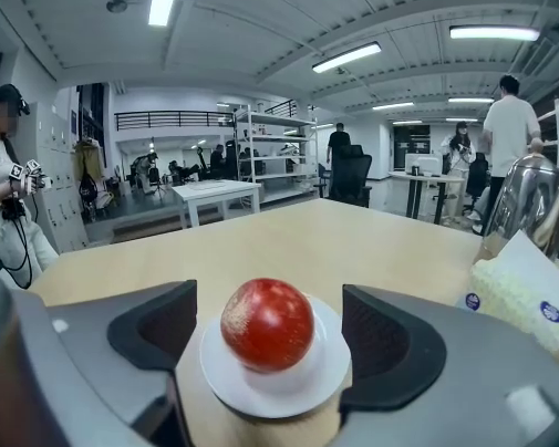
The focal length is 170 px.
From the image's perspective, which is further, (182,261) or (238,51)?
(238,51)

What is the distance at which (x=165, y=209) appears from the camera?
8.373ft

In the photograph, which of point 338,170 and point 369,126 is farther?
point 369,126

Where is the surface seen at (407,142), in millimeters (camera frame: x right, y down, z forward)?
(4403, -2618, 4521)

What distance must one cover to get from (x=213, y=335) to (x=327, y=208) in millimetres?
550

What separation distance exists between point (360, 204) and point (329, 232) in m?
1.620

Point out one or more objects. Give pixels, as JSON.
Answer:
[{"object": "apple", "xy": [266, 323]}, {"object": "plate", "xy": [247, 390]}]

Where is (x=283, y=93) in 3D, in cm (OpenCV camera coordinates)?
(15.0, -320.4, 343.0)

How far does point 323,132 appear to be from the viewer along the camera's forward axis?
5162 millimetres

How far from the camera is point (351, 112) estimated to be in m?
4.684

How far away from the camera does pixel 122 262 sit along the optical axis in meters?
0.295

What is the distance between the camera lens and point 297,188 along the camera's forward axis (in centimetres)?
401.8

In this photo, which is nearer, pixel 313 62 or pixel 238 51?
pixel 238 51

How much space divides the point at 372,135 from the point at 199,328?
647.8 cm

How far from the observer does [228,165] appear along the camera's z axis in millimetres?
3599

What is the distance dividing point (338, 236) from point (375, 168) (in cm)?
613.0

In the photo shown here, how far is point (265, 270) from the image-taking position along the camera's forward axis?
29.4 cm

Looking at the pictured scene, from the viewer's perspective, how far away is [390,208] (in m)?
2.754
